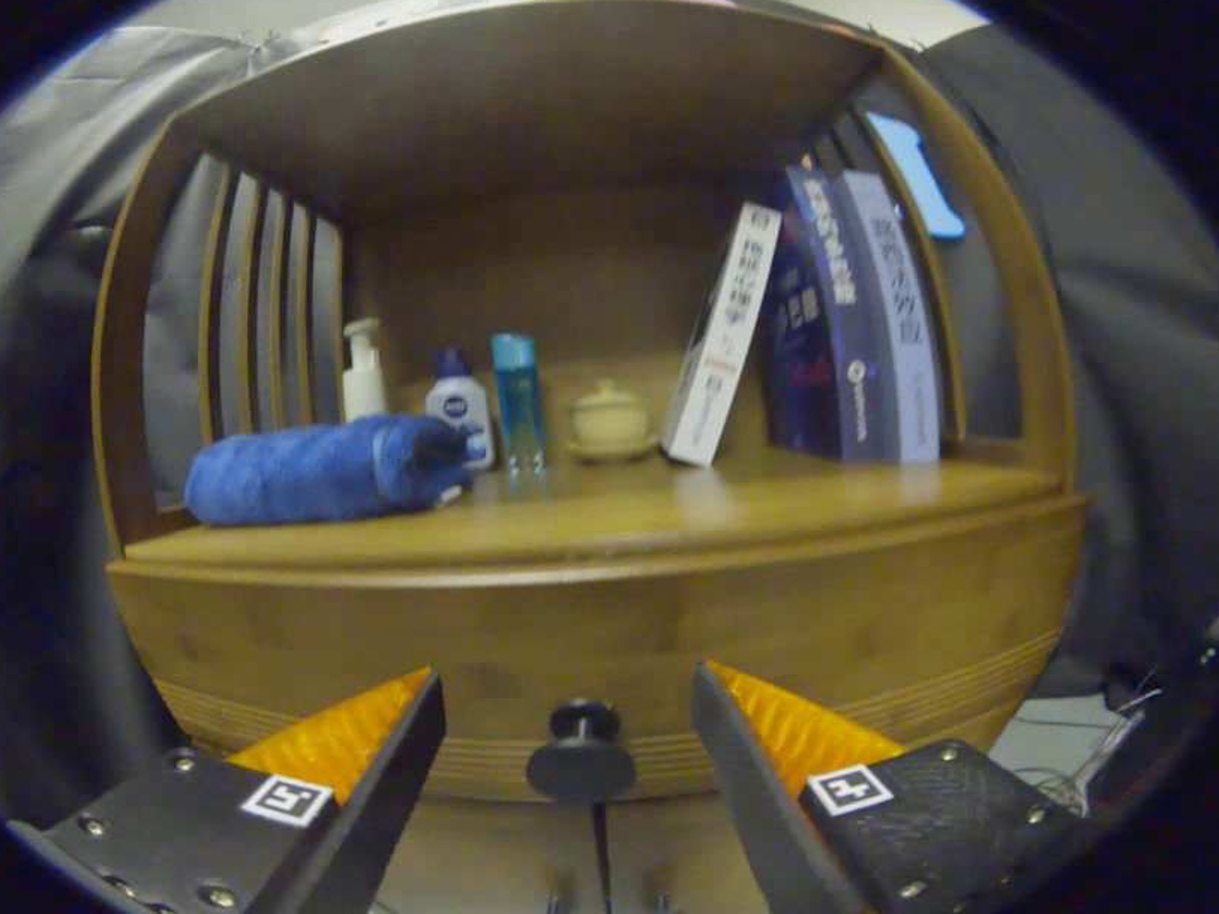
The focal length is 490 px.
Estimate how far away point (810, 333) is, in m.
0.332
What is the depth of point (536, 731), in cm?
18.4
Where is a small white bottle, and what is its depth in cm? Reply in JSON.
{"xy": [461, 408], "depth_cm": 46.2}
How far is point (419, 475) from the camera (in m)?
0.276
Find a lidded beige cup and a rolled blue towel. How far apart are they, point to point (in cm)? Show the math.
Lidded beige cup: at (610, 421), depth: about 42.0 cm
Rolled blue towel: at (326, 471), depth: about 25.0 cm
Difference in the image plane: about 18.0 cm
Depth difference = 42.0 - 25.0 = 17.0 cm
Total distance = sqrt(difference in the image plane^2 + depth difference^2) = sqrt(18.0^2 + 17.0^2) = 24.8 cm
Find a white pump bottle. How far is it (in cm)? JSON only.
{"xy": [365, 369], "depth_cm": 45.5}
